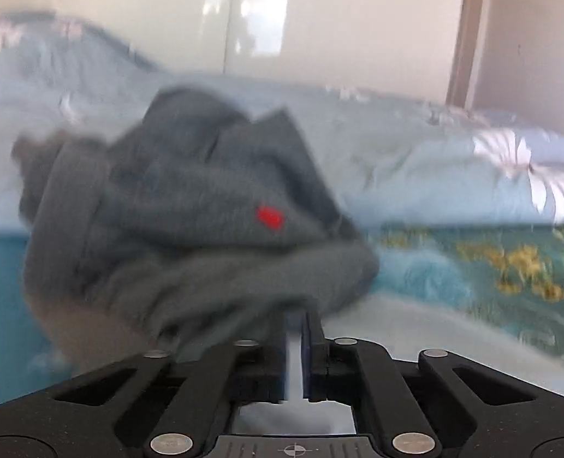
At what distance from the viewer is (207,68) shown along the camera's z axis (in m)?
1.53

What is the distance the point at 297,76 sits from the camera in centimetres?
161.8

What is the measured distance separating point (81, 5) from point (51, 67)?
782mm

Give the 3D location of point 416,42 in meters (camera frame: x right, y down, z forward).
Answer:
(0.600, -0.843, 1.634)

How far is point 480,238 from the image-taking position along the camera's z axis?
460mm

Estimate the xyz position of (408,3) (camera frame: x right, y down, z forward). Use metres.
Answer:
(0.547, -0.997, 1.546)

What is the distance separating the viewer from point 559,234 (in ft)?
1.66

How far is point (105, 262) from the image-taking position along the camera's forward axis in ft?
0.89

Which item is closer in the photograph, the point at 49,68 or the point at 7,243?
the point at 7,243

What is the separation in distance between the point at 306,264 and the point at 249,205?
0.232 feet

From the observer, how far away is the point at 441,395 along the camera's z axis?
0.08 metres

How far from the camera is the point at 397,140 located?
57.1 cm

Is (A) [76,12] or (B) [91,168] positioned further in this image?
(A) [76,12]

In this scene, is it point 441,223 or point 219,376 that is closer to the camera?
point 219,376

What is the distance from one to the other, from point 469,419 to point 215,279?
0.18 m

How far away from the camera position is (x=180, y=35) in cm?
145.0

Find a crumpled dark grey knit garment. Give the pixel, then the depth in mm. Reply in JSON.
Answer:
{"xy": [190, 228], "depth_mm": 273}

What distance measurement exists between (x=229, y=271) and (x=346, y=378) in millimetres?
145
